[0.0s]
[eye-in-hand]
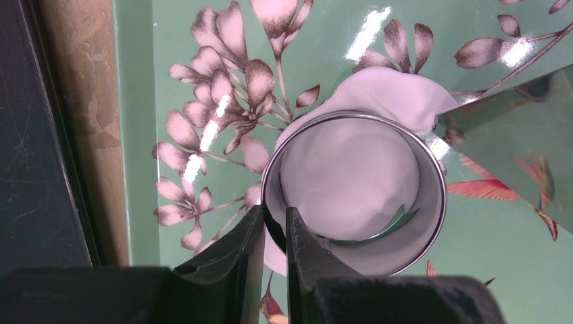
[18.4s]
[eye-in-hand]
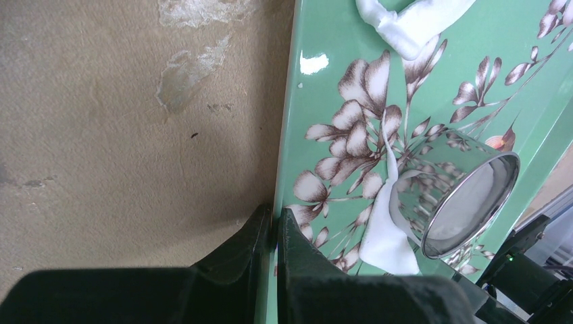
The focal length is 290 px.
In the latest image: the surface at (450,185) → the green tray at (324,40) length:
4.1 inches
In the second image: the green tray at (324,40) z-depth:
4.5 inches
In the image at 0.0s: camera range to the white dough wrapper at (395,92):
5.7 inches
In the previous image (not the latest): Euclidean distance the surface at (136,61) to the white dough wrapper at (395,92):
5.4 inches
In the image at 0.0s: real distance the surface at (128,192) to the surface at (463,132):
7.4 inches
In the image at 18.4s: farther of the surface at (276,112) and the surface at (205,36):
the surface at (276,112)
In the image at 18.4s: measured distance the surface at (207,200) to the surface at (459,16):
5.6 inches
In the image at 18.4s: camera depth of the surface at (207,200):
5.1 inches
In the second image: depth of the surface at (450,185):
6.2 inches
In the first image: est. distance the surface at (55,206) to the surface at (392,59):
9.2 inches
